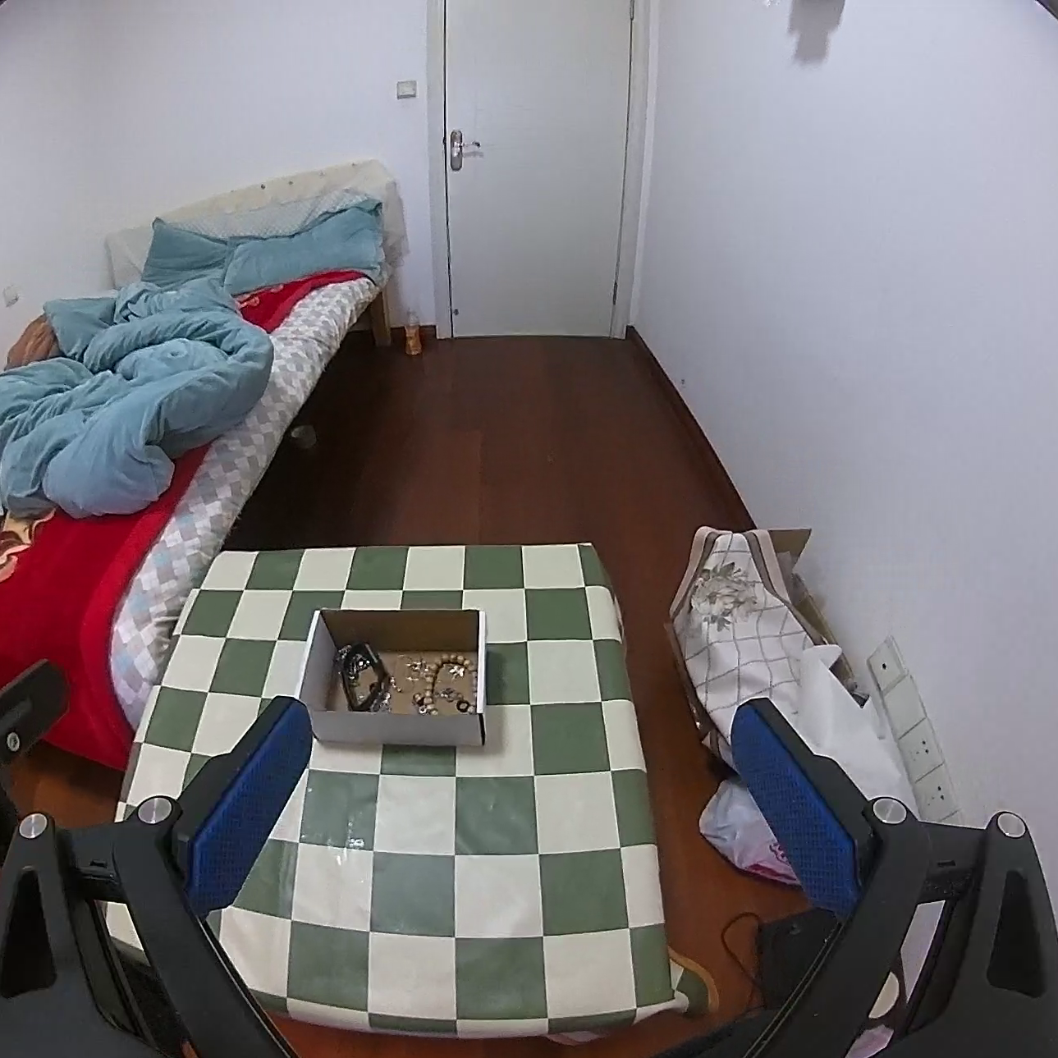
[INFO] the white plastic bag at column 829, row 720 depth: 63.8 cm.
